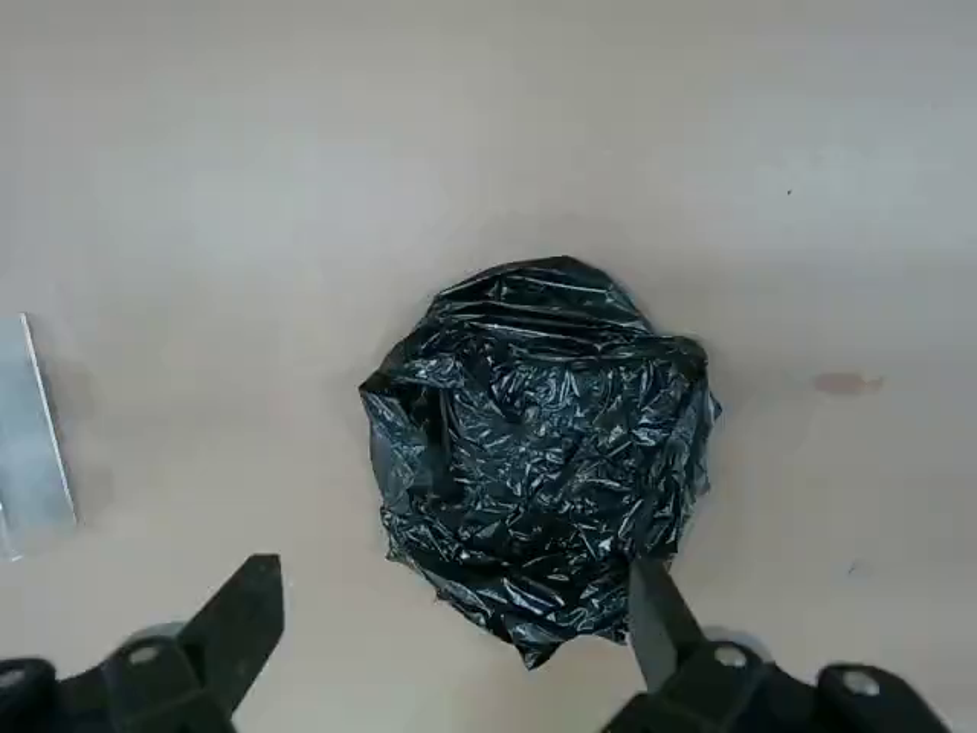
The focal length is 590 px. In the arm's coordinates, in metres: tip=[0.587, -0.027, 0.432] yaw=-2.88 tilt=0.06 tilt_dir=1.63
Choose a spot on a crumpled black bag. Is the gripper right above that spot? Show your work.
Crumpled black bag: pixel (542, 443)
Spot straight below the gripper: (495, 347)
Offset right in the image ≈ 0.047 m
Offset up in the image ≈ -0.100 m
Image right, in the arm's axes = (cos(yaw), sin(yaw)) = (cos(-2.88), sin(-2.88)) = (-0.966, -0.259)
Image up, in the arm's axes = (-sin(yaw), cos(yaw)) = (0.259, -0.966)
Move = offset right · image right + offset up · image up = 0.047 · (-0.966, -0.259) + (-0.100) · (0.259, -0.966) = (-0.071, 0.084) m
New position = tip + move = (0.587, -0.027) + (-0.071, 0.084) = (0.516, 0.057) m
Length of the move = √((-0.071)² + 0.084²) = 0.110 m
Lined up (within 0.02 m)? 0.110 ≥ 0.02, so no
